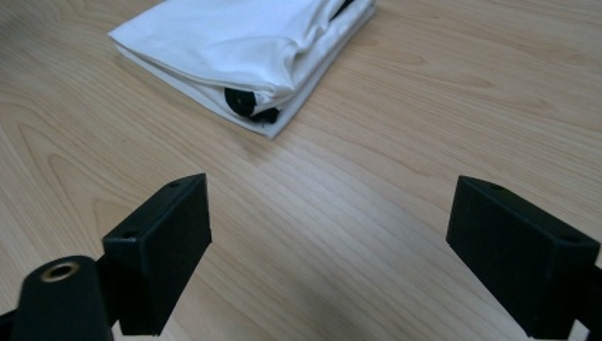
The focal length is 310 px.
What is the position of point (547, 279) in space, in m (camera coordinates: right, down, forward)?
(0.053, 0.023, 0.065)

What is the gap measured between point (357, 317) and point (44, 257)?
0.164 meters

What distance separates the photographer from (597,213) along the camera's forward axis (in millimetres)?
154

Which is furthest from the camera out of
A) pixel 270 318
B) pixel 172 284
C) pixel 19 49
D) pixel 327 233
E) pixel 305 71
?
pixel 19 49

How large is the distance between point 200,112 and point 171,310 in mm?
165

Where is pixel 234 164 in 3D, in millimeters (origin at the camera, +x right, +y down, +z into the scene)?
(-39, -4, 187)

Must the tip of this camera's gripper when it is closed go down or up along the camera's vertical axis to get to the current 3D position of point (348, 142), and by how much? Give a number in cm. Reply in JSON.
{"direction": "up", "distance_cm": 2.6}

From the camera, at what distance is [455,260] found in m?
0.145

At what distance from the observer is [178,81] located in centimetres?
22.3

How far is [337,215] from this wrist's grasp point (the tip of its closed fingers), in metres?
0.055

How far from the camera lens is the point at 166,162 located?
193 mm

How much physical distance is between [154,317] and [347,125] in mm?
159

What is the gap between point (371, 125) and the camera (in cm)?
19.9

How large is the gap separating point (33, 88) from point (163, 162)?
15.6 cm

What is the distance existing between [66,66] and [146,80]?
8.5 centimetres

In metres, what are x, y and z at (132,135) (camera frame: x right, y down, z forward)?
(-0.114, -0.024, 0.209)

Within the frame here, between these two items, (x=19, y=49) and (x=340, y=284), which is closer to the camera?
(x=340, y=284)

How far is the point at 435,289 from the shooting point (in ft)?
0.456

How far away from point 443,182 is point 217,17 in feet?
0.696

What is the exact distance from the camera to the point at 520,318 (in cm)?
7.2

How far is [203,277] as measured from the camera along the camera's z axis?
150mm

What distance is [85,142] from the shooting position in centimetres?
20.9

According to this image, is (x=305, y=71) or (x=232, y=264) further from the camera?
(x=305, y=71)

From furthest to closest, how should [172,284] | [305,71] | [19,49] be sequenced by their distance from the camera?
[19,49] > [305,71] > [172,284]

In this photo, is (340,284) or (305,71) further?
(305,71)

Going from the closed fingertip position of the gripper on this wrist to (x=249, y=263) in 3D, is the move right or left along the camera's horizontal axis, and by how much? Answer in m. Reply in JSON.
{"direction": "left", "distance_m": 0.034}

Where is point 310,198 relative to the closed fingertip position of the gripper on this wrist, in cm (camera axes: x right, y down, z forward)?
(-0.3, 0.7, 5.8)
